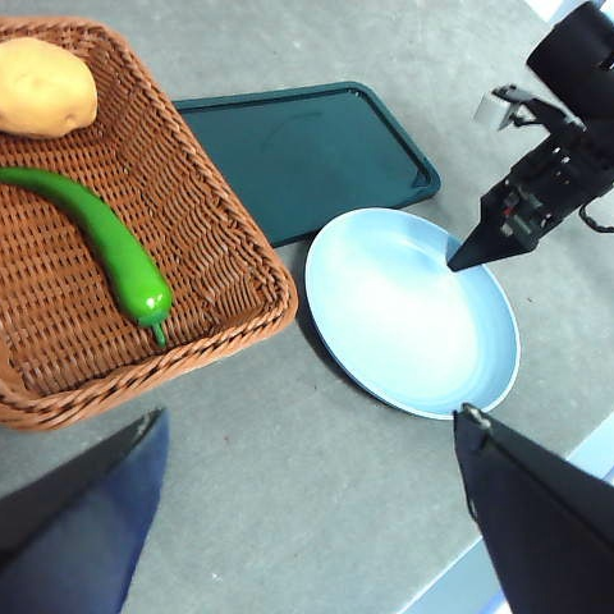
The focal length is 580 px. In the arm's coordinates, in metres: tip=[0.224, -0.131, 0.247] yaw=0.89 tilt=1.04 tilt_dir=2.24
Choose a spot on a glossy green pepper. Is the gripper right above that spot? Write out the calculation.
Glossy green pepper: pixel (118, 244)
Spot straight below the gripper: (156, 608)
Gap right in the picture ≈ -0.063 m
Gap up in the picture ≈ 0.199 m
Picture right, in the arm's axes = (cos(yaw), sin(yaw)) = (cos(0.89), sin(0.89)) = (0.629, 0.777)
Picture up, in the arm's axes = (-sin(yaw), cos(yaw)) = (-0.777, 0.629)
Move = gap right · picture right + gap up · picture up = -0.063 · (0.629, 0.777) + 0.199 · (-0.777, 0.629) = (-0.194, 0.076) m
Target = tip + move = (0.224, -0.131) + (-0.194, 0.076) = (0.030, -0.055) m
Distance to move = √((-0.194)² + 0.076²) = 0.208 m
Lined up (within 0.02 m)? 0.208 ≥ 0.02, so no
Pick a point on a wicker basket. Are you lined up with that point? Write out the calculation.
Wicker basket: pixel (269, 307)
Spot straight below the gripper: (156, 608)
Gap right in the picture ≈ 0.036 m
Gap up in the picture ≈ 0.167 m
Picture right, in the arm's axes = (cos(yaw), sin(yaw)) = (cos(0.89), sin(0.89)) = (0.629, 0.777)
Picture up, in the arm's axes = (-sin(yaw), cos(yaw)) = (-0.777, 0.629)
Move = gap right · picture right + gap up · picture up = 0.036 · (0.629, 0.777) + 0.167 · (-0.777, 0.629) = (-0.107, 0.133) m
Target = tip + move = (0.224, -0.131) + (-0.107, 0.133) = (0.117, 0.002) m
Distance to move = √((-0.107)² + 0.133²) = 0.171 m
Lined up (within 0.02 m)? 0.171 ≥ 0.02, so no
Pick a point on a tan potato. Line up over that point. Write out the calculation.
Tan potato: pixel (26, 87)
Spot straight below the gripper: (156, 608)
Gap right in the picture ≈ -0.143 m
Gap up in the picture ≈ 0.294 m
Picture right, in the arm's axes = (cos(yaw), sin(yaw)) = (cos(0.89), sin(0.89)) = (0.629, 0.777)
Picture up, in the arm's axes = (-sin(yaw), cos(yaw)) = (-0.777, 0.629)
Move = gap right · picture right + gap up · picture up = -0.143 · (0.629, 0.777) + 0.294 · (-0.777, 0.629) = (-0.318, 0.074) m
Target = tip + move = (0.224, -0.131) + (-0.318, 0.074) = (-0.094, -0.057) m
Distance to move = √((-0.318)² + 0.074²) = 0.326 m
Lined up already (within 0.02 m)? 0.326 ≥ 0.02, so no
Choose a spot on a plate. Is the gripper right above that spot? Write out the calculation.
Plate: pixel (407, 315)
Spot straight below the gripper: (156, 608)
Gap right in the picture ≈ 0.174 m
Gap up in the picture ≈ 0.233 m
Picture right, in the arm's axes = (cos(yaw), sin(yaw)) = (cos(0.89), sin(0.89)) = (0.629, 0.777)
Picture up, in the arm's axes = (-sin(yaw), cos(yaw)) = (-0.777, 0.629)
Move = gap right · picture right + gap up · picture up = 0.174 · (0.629, 0.777) + 0.233 · (-0.777, 0.629) = (-0.072, 0.282) m
Target = tip + move = (0.224, -0.131) + (-0.072, 0.282) = (0.152, 0.151) m
Distance to move = √((-0.072)² + 0.282²) = 0.291 m
Lined up (within 0.02 m)? 0.291 ≥ 0.02, so no
